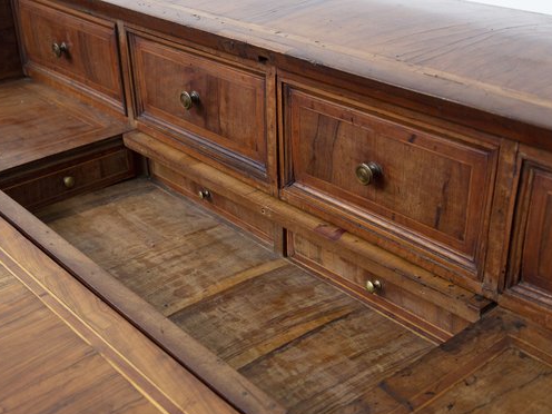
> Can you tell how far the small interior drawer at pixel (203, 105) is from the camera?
1.34 meters
